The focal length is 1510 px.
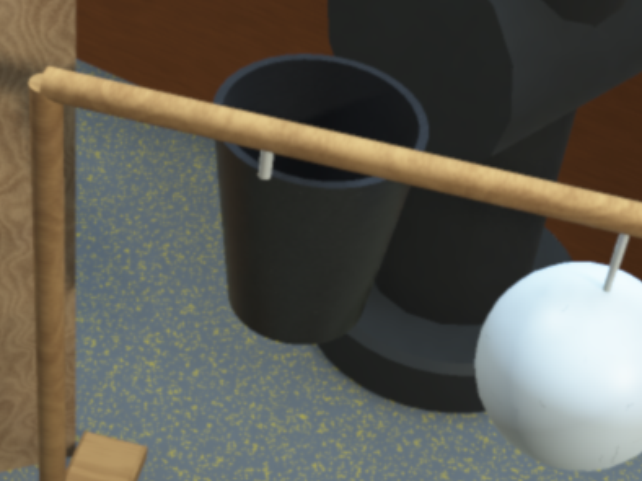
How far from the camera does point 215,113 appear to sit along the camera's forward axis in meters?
0.452

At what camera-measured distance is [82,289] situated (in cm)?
77.4

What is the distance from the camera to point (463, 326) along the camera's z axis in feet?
2.408

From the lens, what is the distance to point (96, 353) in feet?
2.437

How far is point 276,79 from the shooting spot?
1.682 ft

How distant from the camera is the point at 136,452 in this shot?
0.684 metres

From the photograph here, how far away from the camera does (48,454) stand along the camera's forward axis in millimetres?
570

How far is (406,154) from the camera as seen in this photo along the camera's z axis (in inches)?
17.60

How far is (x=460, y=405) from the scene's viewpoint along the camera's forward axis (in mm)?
729
